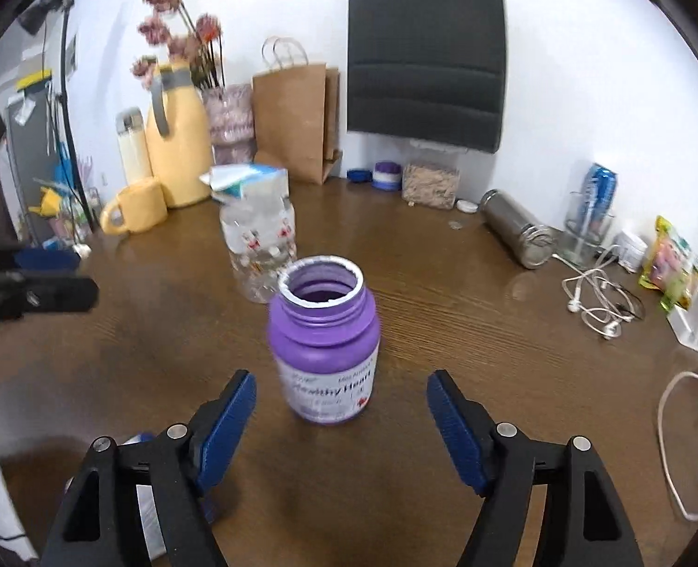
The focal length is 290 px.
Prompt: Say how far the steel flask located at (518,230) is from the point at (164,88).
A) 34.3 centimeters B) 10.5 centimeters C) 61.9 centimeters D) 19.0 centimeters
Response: C

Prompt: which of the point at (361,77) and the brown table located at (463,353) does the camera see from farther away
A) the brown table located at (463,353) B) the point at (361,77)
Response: B

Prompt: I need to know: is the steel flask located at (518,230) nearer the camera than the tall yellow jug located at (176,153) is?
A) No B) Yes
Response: B

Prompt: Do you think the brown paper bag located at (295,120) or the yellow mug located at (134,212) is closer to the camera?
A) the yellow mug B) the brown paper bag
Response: A

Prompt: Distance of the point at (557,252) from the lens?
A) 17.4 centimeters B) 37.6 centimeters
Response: B

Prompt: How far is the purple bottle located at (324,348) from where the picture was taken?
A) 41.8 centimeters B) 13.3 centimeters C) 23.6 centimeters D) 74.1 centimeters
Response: B

